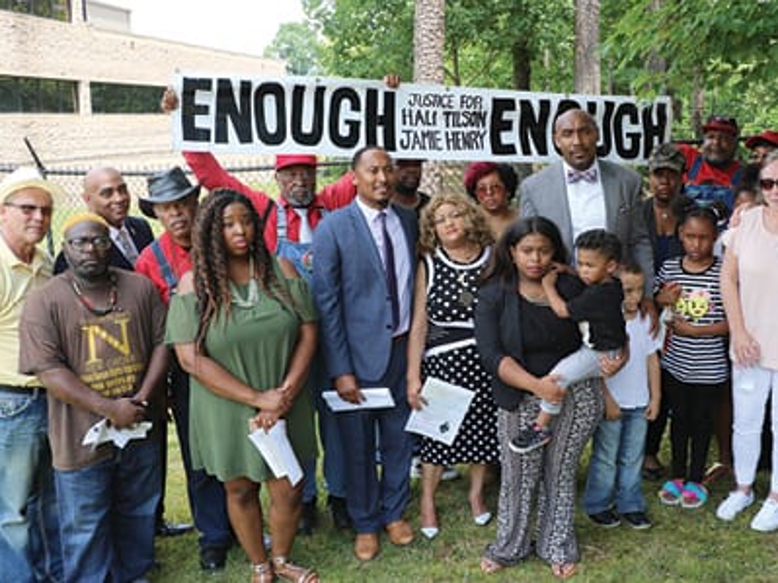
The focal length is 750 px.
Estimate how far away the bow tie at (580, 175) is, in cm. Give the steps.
Opposite edges: (566, 176), (597, 174)
Actual span ≈ 17.7 cm
Span in the image = √((597 − 566)² + (176 − 174)²) = 31 px
Distance = focal length × actual span ÷ span in the image = 750 × 17.7 ÷ 31 = 428.2 cm
